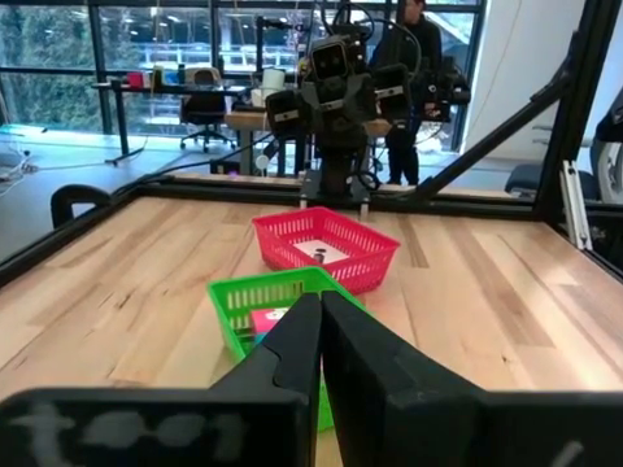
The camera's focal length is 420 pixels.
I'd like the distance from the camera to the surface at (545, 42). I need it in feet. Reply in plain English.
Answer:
About 10.9 ft.
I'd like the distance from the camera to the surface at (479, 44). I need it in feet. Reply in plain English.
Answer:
About 11.2 ft.
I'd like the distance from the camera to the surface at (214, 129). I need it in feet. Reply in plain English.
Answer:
About 13.3 ft.
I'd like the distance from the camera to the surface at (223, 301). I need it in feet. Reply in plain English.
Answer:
About 1.2 ft.
